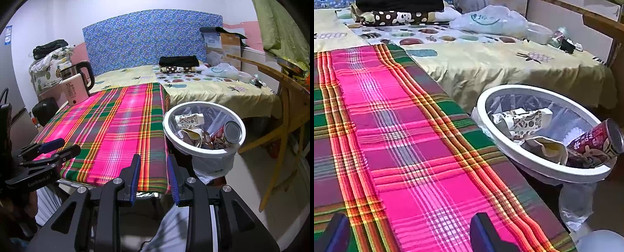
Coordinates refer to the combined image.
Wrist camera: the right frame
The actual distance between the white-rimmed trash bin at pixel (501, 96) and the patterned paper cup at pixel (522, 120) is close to 10.8 centimeters.
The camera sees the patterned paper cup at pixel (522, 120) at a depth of 37.2 centimeters.
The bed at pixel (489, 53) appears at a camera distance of 91.8 centimeters.
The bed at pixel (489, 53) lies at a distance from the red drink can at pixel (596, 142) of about 66.1 centimeters.
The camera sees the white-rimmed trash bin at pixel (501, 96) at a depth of 46.8 centimeters.
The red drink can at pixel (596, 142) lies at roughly 32.5 centimeters from the camera.
